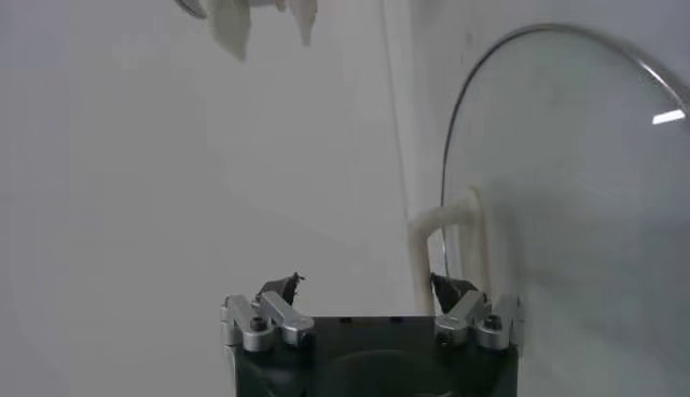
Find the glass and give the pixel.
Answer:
(571, 193)

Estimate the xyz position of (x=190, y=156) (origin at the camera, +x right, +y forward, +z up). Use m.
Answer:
(-0.243, 0.557, 0.074)

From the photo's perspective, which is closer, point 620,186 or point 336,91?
point 620,186

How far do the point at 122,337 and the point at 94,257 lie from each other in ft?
0.43

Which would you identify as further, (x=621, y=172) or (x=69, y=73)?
(x=69, y=73)

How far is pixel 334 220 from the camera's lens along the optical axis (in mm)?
582

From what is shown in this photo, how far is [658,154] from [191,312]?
1.924 ft

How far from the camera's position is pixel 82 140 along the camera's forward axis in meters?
0.54

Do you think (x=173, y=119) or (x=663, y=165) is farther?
(x=173, y=119)

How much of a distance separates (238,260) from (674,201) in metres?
0.53

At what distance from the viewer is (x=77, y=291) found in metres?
0.54

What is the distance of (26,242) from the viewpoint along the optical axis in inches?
21.03

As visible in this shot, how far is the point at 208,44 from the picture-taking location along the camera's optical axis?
0.56 m

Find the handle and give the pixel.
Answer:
(444, 222)

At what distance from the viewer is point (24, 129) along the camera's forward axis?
535mm

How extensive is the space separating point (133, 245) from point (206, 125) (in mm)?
218

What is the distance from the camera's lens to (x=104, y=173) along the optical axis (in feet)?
1.79

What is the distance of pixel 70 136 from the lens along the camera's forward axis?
21.27 inches

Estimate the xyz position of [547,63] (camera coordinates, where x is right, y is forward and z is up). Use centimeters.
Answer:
(10.8, 18.8, 7.5)
